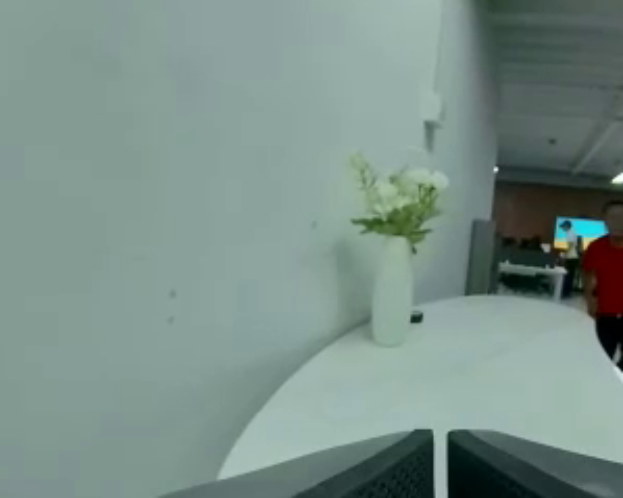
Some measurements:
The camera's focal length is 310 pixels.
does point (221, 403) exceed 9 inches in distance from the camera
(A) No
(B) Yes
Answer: B
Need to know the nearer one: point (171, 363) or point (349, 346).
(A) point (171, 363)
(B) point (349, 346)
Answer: A
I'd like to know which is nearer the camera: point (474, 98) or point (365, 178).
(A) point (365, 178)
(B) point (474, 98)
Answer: A
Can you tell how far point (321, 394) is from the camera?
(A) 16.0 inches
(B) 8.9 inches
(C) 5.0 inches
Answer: A
